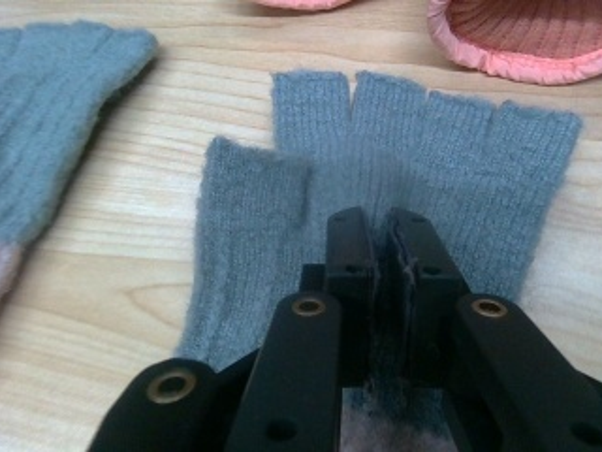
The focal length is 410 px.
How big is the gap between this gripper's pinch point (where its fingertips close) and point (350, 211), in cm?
2.2

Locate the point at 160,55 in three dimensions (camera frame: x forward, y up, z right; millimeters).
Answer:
(187, 76, -62)

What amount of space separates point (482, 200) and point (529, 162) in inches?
0.74

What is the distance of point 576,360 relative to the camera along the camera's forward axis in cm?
10.7

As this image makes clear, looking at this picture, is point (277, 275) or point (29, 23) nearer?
point (277, 275)

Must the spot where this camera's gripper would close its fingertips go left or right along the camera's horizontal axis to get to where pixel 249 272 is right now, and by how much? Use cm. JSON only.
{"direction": "left", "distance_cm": 3.0}

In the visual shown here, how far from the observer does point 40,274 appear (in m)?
0.147

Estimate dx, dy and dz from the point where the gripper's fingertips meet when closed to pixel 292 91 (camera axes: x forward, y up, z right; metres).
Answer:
(0.008, 0.046, -0.020)

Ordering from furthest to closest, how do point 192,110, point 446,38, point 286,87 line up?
point 192,110 > point 446,38 > point 286,87

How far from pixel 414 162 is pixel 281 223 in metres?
0.038

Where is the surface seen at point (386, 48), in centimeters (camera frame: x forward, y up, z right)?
(16.9, 7.5, 3.6)

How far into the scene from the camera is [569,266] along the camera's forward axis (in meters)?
0.119

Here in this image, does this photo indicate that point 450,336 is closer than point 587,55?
Yes

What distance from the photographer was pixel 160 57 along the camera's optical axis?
186mm

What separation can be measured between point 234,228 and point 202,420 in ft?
0.164

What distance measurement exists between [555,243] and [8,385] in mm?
174

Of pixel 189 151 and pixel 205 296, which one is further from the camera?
pixel 189 151

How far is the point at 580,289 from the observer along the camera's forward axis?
0.378 feet

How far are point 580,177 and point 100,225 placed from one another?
0.168 metres

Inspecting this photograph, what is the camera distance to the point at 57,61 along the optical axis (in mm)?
180

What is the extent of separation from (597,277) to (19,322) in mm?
182

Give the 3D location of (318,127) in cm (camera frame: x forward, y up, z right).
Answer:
(11.0, 2.7, 0.5)

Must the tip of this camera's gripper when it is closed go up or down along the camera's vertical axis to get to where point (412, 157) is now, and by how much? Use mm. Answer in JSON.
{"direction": "up", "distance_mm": 24}

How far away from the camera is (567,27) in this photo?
0.133 metres

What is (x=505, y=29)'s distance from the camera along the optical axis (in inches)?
5.48

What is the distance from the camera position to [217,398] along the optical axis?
0.059m

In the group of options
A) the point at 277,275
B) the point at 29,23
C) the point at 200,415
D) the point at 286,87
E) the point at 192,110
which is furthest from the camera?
the point at 29,23
